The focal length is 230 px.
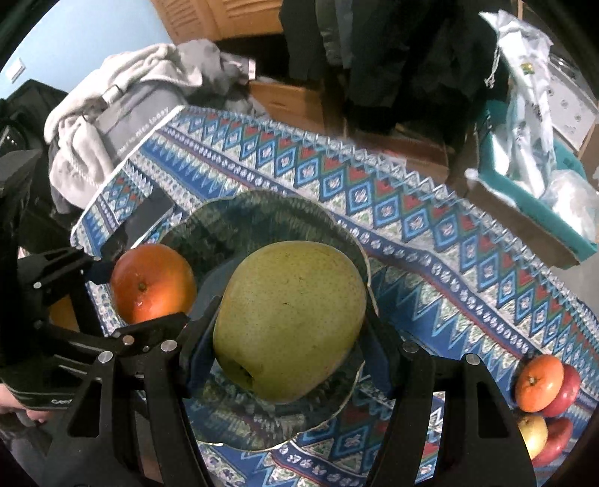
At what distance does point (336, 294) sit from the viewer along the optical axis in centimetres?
7.1

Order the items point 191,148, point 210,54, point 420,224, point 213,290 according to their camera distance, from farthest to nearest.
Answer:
point 210,54 → point 191,148 → point 213,290 → point 420,224

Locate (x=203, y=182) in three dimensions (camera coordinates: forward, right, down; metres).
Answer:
(0.324, -0.130, -0.091)

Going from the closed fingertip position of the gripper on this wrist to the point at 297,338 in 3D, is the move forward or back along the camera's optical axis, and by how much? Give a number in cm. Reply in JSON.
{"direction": "back", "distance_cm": 6.4}

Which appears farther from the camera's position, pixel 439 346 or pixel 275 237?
pixel 275 237

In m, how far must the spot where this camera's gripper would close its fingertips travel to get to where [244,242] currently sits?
0.15

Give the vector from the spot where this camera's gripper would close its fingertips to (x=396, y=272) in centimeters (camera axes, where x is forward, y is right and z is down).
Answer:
(6.2, 9.5, -0.9)

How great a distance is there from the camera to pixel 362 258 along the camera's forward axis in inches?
6.60

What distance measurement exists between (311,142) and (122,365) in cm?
30.0

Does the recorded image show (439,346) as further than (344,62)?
No

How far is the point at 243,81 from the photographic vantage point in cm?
70.0

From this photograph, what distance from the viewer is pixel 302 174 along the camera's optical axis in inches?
10.90

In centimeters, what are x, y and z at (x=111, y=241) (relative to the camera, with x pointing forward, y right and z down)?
(30.5, -29.9, -0.1)

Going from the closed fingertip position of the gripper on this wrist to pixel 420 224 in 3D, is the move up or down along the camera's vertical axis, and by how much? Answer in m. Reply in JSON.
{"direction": "up", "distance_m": 0.054}

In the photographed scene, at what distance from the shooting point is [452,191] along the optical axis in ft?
0.68

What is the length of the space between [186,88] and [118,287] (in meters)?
0.53

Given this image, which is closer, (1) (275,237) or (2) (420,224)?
(2) (420,224)

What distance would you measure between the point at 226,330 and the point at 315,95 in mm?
717

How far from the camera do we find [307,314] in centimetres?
6.6

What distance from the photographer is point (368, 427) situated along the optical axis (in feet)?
0.45

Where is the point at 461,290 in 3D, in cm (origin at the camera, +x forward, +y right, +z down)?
(16.9, 16.0, 4.5)

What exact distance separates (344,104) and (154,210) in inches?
26.85

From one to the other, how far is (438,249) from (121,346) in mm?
245

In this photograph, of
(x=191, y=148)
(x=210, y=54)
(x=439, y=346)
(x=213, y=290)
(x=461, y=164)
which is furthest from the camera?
(x=210, y=54)

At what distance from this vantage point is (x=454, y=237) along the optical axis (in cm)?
17.9

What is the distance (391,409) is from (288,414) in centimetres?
8.9

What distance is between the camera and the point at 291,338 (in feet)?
0.21
